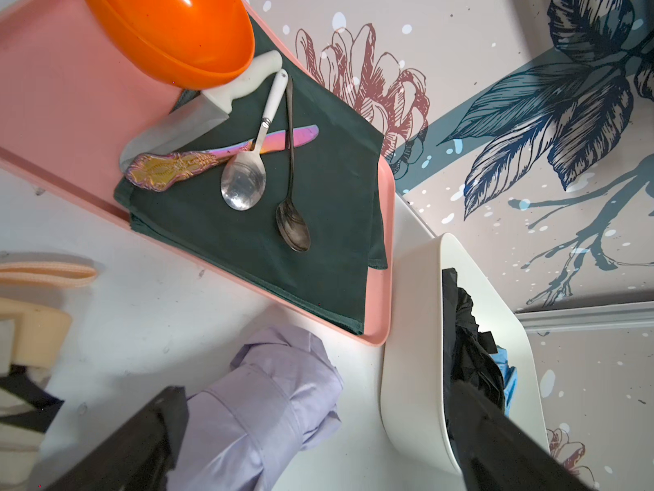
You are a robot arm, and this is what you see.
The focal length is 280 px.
Which image half, right or left, should the arm drop a lid in so it shares a side with the orange bowl located at (189, 41)?
left
The pink tray located at (41, 99) lands on which side, left or right, if the image is flipped top-to-bottom?
left
